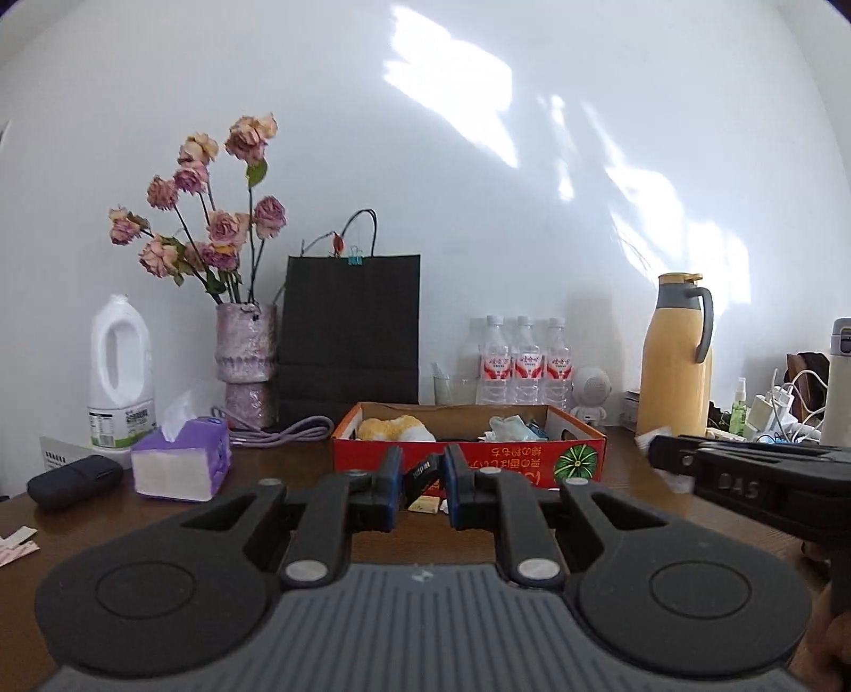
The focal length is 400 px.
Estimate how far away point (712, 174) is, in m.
0.749
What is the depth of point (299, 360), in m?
0.677
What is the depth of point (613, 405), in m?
0.789
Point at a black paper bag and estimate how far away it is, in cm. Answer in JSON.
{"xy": [350, 320], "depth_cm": 67.4}
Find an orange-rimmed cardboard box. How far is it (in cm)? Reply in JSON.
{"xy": [574, 450], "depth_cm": 43.1}
